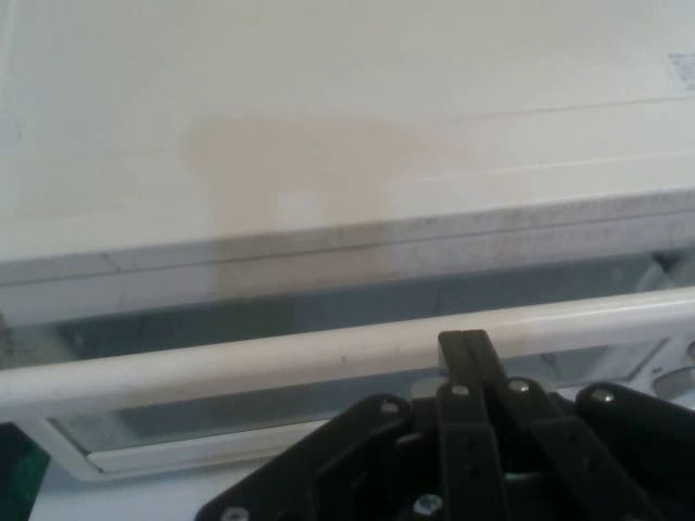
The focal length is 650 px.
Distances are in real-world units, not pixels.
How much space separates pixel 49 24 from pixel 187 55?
3.03 inches

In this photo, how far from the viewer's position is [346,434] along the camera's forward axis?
0.408 ft

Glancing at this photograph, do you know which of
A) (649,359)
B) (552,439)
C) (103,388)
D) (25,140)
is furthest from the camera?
(649,359)

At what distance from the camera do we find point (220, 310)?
32.8 cm

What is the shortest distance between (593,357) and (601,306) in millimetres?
189

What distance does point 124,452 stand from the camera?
1.493 ft

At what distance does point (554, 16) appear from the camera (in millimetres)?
352

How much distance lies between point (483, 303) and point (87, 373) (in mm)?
202

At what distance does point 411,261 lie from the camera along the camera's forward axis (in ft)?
0.995

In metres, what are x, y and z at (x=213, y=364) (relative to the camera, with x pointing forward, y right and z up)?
(0.260, -0.053, -0.041)

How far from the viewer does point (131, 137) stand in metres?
0.300

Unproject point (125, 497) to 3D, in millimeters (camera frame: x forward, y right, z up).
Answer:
(495, -166, -178)

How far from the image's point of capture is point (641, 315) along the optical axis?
28.2 cm

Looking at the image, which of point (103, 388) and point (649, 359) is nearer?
point (103, 388)

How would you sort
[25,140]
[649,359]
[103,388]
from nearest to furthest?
[103,388], [25,140], [649,359]

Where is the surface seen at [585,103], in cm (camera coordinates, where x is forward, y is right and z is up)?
(31.8, 11.4, 7.5)

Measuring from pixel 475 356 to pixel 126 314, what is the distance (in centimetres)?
19.6

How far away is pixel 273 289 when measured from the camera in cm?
30.5

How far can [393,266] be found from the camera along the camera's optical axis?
304 mm

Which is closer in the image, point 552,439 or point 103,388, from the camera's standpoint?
point 552,439

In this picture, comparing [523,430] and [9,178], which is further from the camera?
[9,178]

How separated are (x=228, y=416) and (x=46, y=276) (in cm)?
20.5

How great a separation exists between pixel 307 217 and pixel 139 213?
0.231 ft
